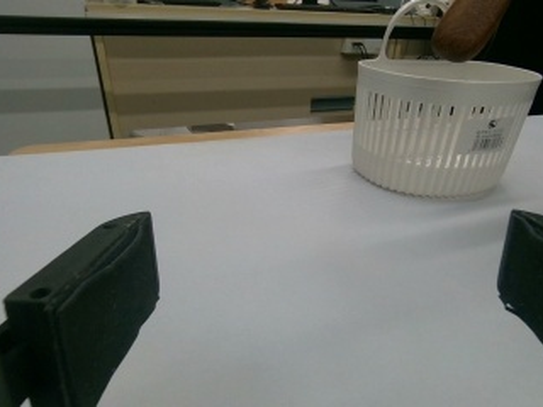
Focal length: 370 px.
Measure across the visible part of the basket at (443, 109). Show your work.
True span ≈ 14.5 cm
Edge pixels: (359, 73), (516, 137)
Span in the image = √((516 − 359)² + (137 − 73)²) = 170 px
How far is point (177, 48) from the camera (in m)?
1.288
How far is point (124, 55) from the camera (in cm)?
124.0
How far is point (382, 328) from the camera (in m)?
0.193
